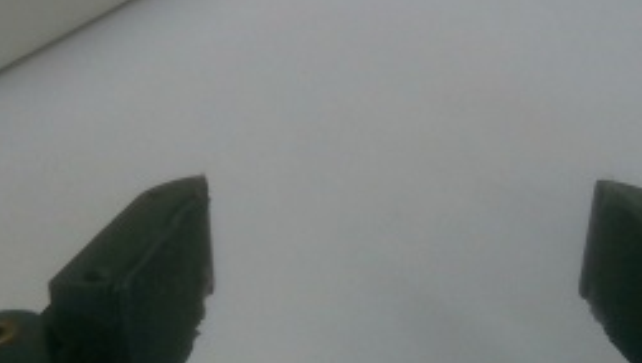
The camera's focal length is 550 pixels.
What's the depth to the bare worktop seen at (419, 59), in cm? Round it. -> 29 cm
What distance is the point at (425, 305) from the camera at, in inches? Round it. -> 8 in
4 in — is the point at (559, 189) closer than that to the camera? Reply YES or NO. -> NO
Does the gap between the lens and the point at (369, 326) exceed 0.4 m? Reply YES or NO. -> NO
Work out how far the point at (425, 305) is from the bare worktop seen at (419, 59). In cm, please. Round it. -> 14 cm
